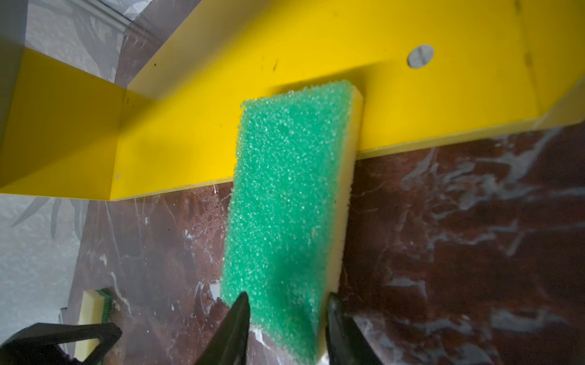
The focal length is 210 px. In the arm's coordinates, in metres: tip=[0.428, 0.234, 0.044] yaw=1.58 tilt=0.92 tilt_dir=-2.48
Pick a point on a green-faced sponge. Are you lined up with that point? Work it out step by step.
Green-faced sponge: pixel (291, 205)
Where the gripper would land if lowered vertically: (282, 301)
Gap right in the picture ≈ 0.006 m
Gap up in the picture ≈ 0.040 m
Picture right, in the arm's axes = (cos(yaw), sin(yaw)) = (cos(1.58), sin(1.58)) = (-0.009, 1.000)
Picture up, in the arm's axes = (-sin(yaw), cos(yaw)) = (-1.000, -0.009)
Move = gap right * picture right + gap up * picture up = 0.006 * (-0.009, 1.000) + 0.040 * (-1.000, -0.009) = (-0.040, 0.006) m
Target = tip + move = (0.428, 0.234) + (-0.040, 0.006) = (0.388, 0.240) m
Length of the move = sqrt((-0.040)^2 + 0.006^2) = 0.040 m
Lined up (within 0.02 m)? 0.040 >= 0.02, so no
